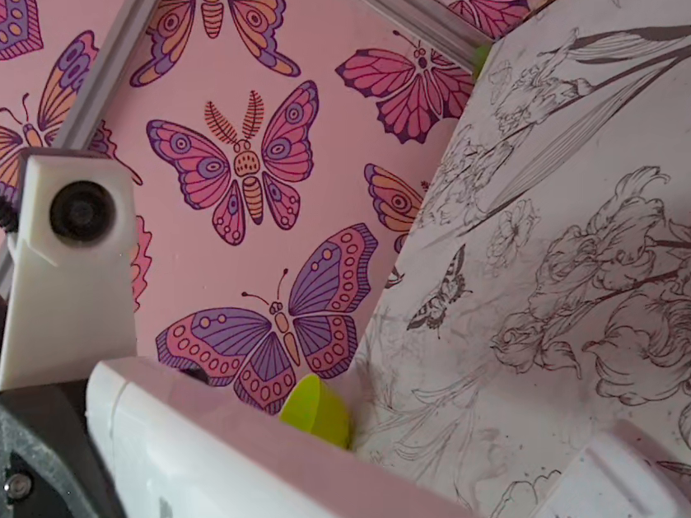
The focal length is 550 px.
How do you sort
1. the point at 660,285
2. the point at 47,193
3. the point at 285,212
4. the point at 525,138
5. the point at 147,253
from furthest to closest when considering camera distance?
1. the point at 285,212
2. the point at 147,253
3. the point at 525,138
4. the point at 660,285
5. the point at 47,193

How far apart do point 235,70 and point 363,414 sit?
40.8 centimetres

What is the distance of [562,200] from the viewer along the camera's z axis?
0.43 m

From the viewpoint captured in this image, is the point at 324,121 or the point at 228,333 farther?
the point at 324,121

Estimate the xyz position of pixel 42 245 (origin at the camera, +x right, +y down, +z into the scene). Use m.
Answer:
(-0.098, -0.004, 0.168)

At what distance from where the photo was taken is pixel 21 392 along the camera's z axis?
6.39 inches

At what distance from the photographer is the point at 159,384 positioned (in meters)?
0.12

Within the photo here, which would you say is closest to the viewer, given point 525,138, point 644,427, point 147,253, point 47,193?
point 47,193

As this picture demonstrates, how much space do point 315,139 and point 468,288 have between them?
0.31 meters

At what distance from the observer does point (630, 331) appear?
316mm

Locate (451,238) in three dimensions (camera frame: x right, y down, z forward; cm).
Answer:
(9.6, -1.7, 55.2)

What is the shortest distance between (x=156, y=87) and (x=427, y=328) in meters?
0.41

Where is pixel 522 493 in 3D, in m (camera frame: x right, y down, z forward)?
(0.096, 0.123, 0.323)

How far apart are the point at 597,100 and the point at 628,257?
0.15m

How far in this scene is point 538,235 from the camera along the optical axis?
433mm

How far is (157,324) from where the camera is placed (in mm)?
630

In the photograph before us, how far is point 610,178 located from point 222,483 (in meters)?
0.37

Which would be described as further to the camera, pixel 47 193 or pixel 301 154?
pixel 301 154

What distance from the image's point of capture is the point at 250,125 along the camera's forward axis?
67.6 centimetres

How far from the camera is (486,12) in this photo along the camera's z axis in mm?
713

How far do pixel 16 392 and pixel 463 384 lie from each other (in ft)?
1.07

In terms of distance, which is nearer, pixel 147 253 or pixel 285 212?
pixel 147 253

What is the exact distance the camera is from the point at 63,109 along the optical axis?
1.993ft
